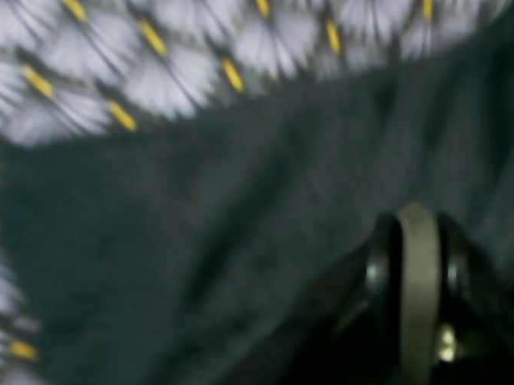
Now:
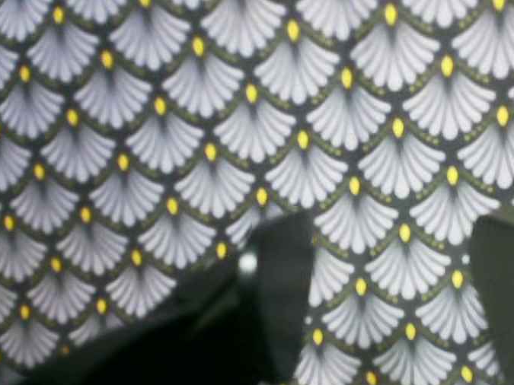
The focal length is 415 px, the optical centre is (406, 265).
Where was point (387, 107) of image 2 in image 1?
out of view
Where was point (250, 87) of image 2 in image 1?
out of view
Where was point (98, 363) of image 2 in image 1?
on the gripper
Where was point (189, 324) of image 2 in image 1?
on the gripper
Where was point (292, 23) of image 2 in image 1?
out of view
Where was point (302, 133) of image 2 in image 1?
out of view
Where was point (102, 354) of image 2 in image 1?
on the gripper
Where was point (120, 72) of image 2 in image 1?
out of view
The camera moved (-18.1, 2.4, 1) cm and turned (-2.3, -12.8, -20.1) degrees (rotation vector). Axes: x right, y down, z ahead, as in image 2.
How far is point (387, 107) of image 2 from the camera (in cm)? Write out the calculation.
Match in image 1: out of view, so can't triangulate
Depth ~ 14.8 cm
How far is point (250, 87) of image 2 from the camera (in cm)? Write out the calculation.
Match in image 1: out of view, so can't triangulate
Depth ~ 15.3 cm
